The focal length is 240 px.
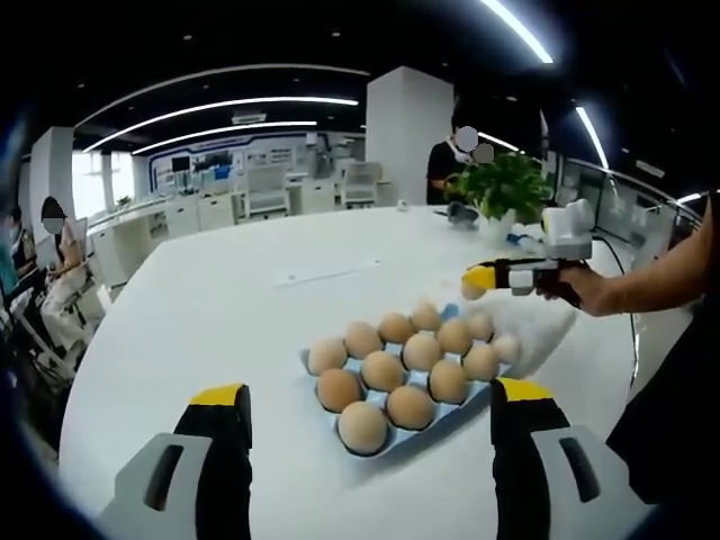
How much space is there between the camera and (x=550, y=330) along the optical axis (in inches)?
12.55

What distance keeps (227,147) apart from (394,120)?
194.03 inches

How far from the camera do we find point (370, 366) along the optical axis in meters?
0.21

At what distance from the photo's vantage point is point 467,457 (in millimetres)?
160

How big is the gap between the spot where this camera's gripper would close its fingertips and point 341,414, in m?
0.08

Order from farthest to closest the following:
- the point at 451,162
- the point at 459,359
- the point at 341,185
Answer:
the point at 341,185 > the point at 451,162 > the point at 459,359

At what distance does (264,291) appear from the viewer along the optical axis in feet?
1.40

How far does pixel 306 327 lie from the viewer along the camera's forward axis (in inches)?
13.30

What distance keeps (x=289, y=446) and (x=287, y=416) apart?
0.116 feet

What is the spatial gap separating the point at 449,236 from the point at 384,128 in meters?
3.05

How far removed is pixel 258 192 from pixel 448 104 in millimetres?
3052

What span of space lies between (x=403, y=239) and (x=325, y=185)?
6.850 feet

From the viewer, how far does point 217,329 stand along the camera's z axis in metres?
0.32

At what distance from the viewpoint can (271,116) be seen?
488.3cm

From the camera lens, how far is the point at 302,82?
10.625 feet

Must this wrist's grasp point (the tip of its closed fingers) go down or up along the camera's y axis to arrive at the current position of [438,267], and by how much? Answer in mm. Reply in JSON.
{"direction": "up", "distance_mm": 66}

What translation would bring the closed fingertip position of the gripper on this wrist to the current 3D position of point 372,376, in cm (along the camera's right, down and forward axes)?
(0.8, 4.5, 8.4)

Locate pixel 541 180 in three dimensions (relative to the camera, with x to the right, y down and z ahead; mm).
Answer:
(622, -332, 635)

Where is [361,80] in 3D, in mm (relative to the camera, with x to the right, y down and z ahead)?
(-101, -3596, 3370)

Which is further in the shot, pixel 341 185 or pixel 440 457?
pixel 341 185

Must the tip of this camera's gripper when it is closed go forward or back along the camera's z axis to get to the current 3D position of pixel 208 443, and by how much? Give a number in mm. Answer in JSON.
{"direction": "back", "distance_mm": 73}

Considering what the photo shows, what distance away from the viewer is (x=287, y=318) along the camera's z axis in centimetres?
35.5

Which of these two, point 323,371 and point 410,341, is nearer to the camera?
point 323,371

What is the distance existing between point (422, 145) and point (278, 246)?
9.776ft

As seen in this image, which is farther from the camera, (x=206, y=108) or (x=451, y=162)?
(x=206, y=108)

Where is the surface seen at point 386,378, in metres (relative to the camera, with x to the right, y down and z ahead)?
(0.018, 0.097, 0.207)

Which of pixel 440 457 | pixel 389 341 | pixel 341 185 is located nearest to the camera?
pixel 440 457
